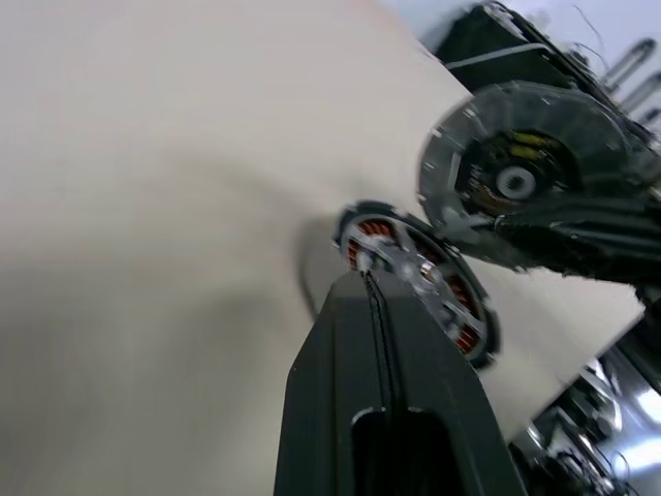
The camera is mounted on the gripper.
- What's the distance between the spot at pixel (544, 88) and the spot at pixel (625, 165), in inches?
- 1.7 inches
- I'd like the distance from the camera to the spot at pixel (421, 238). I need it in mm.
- 191 millimetres
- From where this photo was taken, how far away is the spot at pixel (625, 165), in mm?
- 157 millimetres
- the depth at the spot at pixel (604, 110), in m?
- 0.153 metres
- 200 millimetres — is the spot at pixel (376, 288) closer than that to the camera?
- yes
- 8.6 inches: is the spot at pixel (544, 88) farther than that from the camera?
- no
